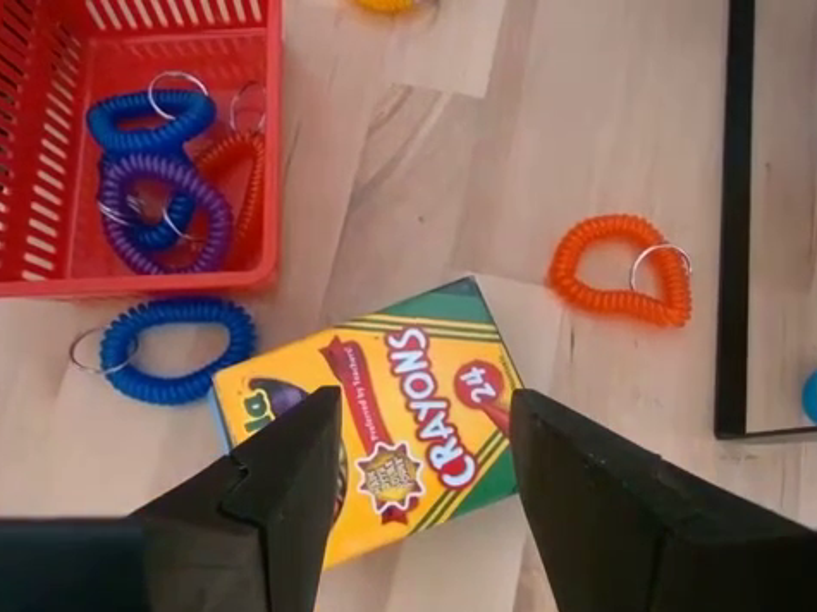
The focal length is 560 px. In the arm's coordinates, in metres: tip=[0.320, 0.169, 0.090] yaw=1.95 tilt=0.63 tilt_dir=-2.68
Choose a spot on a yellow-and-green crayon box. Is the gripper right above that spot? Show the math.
Yellow-and-green crayon box: pixel (389, 422)
Spot straight below the gripper: (430, 432)
Offset right in the picture ≈ -0.013 m
Offset up in the picture ≈ 0.003 m
Picture right, in the arm's axes = (cos(yaw), sin(yaw)) = (cos(1.95), sin(1.95)) = (-0.370, 0.929)
Picture up, in the arm's axes = (-sin(yaw), cos(yaw)) = (-0.929, -0.370)
Move = offset right * picture right + offset up * picture up = -0.013 * (-0.370, 0.929) + 0.003 * (-0.929, -0.370) = (0.002, -0.013) m
New position = tip + move = (0.320, 0.169) + (0.002, -0.013) = (0.322, 0.156) m
Length of the move = sqrt(0.002^2 + (-0.013)^2) = 0.013 m
Lined up (within 0.02 m)? 0.013 < 0.02, so yes
